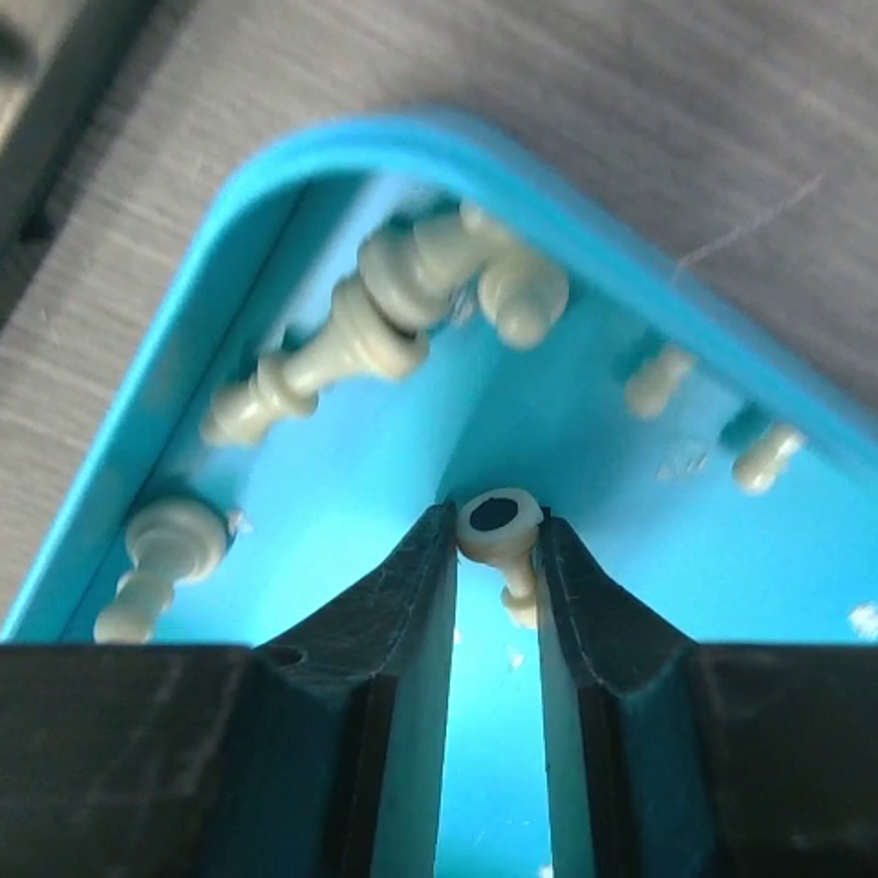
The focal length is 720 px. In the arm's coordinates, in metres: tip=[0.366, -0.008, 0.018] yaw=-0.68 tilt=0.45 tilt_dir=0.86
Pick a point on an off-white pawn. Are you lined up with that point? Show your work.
Off-white pawn: pixel (760, 465)
Going straight down, the gripper lands at: (496, 524)
Gap right in the image ~ 0.049 m
Gap up in the image ~ 0.019 m
Image right, in the arm's axes = (cos(yaw), sin(yaw)) = (cos(-0.68), sin(-0.68)) = (0.778, -0.629)
Image up, in the arm's axes = (-sin(yaw), cos(yaw)) = (0.629, 0.778)
Move = gap right * image right + gap up * image up = 0.049 * (0.778, -0.629) + 0.019 * (0.629, 0.778) = (0.050, -0.016) m
Target = tip + move = (0.366, -0.008) + (0.050, -0.016) = (0.416, -0.024) m
Length of the move = sqrt(0.050**2 + (-0.016)**2) = 0.052 m
Lined up (within 0.02 m)? 0.052 >= 0.02, so no
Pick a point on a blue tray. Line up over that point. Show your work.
Blue tray: pixel (862, 529)
Going straight down, the gripper lands at: (496, 524)
Gap right in the image ~ 0.079 m
Gap up in the image ~ -0.002 m
Image right, in the arm's axes = (cos(yaw), sin(yaw)) = (cos(-0.68), sin(-0.68)) = (0.778, -0.629)
Image up, in the arm's axes = (-sin(yaw), cos(yaw)) = (0.629, 0.778)
Move = gap right * image right + gap up * image up = 0.079 * (0.778, -0.629) + (-0.002) * (0.629, 0.778) = (0.060, -0.051) m
Target = tip + move = (0.366, -0.008) + (0.060, -0.051) = (0.426, -0.059) m
Length of the move = sqrt(0.060**2 + (-0.051)**2) = 0.079 m
Lined up to begin with (within 0.02 m)? 0.079 >= 0.02, so no
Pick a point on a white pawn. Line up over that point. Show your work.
White pawn: pixel (174, 538)
Going straight down, the gripper lands at: (496, 524)
Gap right in the image ~ -0.064 m
Gap up in the image ~ 0.001 m
Image right, in the arm's axes = (cos(yaw), sin(yaw)) = (cos(-0.68), sin(-0.68)) = (0.778, -0.629)
Image up, in the arm's axes = (-sin(yaw), cos(yaw)) = (0.629, 0.778)
Move = gap right * image right + gap up * image up = -0.064 * (0.778, -0.629) + 0.001 * (0.629, 0.778) = (-0.049, 0.041) m
Target = tip + move = (0.366, -0.008) + (-0.049, 0.041) = (0.317, 0.033) m
Length of the move = sqrt((-0.049)**2 + 0.041**2) = 0.064 m
Lined up to begin with (within 0.02 m)? 0.064 >= 0.02, so no
